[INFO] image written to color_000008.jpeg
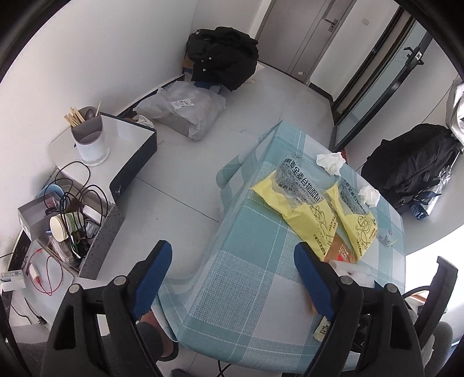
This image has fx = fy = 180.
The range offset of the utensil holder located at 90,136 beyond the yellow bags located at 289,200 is 7.5 inches.
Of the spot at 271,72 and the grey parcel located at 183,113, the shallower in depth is the grey parcel located at 183,113.
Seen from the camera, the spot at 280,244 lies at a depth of 7.7 inches.
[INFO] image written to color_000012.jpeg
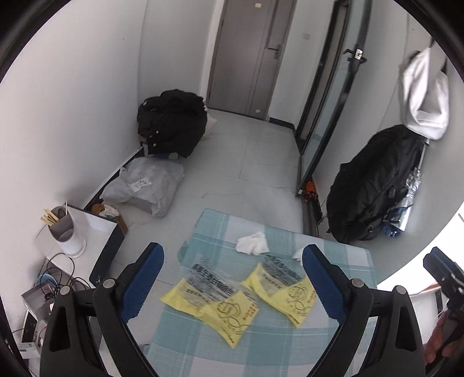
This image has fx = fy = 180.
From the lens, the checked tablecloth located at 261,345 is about 7.9 inches away.
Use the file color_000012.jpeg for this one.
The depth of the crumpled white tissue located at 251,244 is 11.9 inches.
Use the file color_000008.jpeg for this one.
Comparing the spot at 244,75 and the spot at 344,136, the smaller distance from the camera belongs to the spot at 244,75.
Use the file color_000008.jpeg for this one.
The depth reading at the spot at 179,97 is 29.0 inches.
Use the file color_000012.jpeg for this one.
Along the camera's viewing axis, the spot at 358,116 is 26.5 inches out.
